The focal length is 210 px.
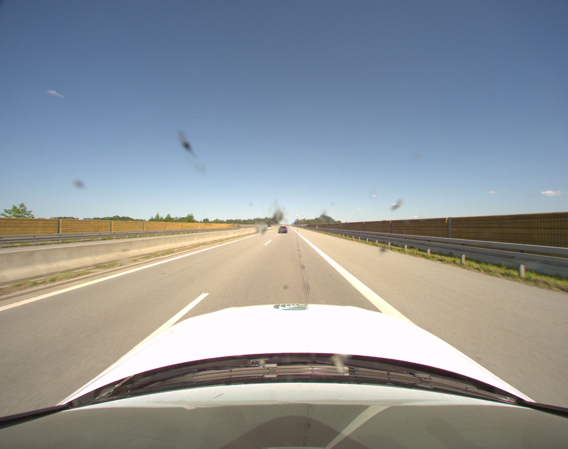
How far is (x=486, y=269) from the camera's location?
22.4 ft

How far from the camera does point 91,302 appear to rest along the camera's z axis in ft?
14.3

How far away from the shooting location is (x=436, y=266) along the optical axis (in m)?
7.48

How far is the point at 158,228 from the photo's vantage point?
121 ft

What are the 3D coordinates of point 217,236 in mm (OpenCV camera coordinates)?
(-7311, 1317, 21985)

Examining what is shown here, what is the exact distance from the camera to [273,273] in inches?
262

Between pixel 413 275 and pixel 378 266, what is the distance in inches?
55.7

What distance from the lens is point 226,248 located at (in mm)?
14565

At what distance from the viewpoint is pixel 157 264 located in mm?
8744

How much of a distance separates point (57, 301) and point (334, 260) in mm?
8239

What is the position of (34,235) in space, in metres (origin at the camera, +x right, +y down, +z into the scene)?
(-20.97, 1.02, 17.56)

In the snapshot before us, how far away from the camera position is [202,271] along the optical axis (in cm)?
721

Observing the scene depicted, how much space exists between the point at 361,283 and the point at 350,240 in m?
15.7

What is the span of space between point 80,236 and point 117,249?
18028mm

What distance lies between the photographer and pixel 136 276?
6.60m

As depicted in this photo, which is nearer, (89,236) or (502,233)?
(502,233)

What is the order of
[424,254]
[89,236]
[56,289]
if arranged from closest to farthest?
[56,289]
[424,254]
[89,236]

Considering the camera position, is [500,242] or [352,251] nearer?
[500,242]

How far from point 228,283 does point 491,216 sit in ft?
33.8

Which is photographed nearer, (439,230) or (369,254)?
(369,254)

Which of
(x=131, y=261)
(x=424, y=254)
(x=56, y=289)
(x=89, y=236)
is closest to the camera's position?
(x=56, y=289)

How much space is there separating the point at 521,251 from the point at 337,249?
788cm

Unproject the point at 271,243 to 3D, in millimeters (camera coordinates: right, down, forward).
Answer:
(-1416, 1705, 18220)
